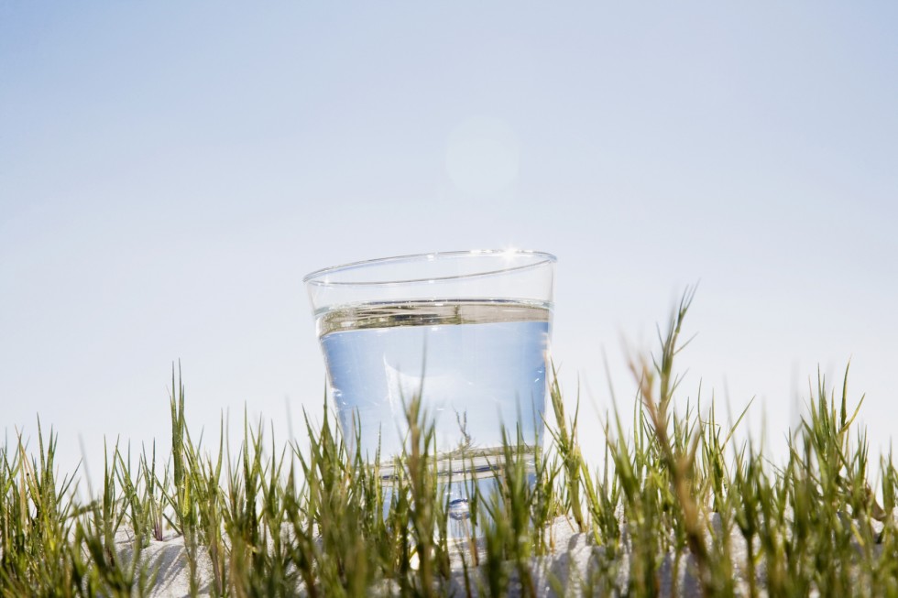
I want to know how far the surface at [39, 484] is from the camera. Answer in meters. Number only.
0.415
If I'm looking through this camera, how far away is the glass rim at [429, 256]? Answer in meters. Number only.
0.404
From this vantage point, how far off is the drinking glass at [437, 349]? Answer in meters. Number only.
0.404
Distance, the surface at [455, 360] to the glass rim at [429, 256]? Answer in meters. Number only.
0.035
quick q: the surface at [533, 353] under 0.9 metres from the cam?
yes
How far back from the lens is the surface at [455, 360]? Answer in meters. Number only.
0.404
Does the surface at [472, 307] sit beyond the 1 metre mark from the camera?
no
